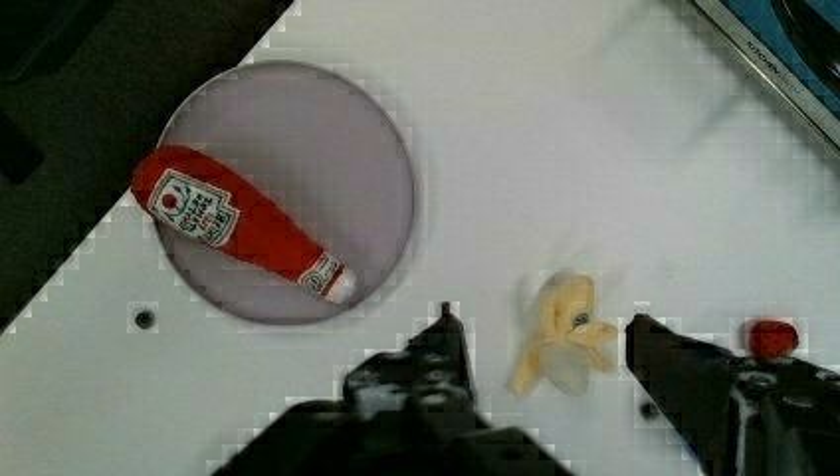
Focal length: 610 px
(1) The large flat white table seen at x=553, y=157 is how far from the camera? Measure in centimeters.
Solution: 60.7
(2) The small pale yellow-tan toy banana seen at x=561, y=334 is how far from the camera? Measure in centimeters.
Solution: 60.4
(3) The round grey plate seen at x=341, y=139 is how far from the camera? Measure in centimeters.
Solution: 60.1
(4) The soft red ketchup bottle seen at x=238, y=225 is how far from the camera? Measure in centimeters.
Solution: 53.5
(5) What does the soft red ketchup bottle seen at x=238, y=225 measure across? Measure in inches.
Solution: 2.4
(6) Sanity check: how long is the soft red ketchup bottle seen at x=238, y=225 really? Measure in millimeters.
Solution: 208
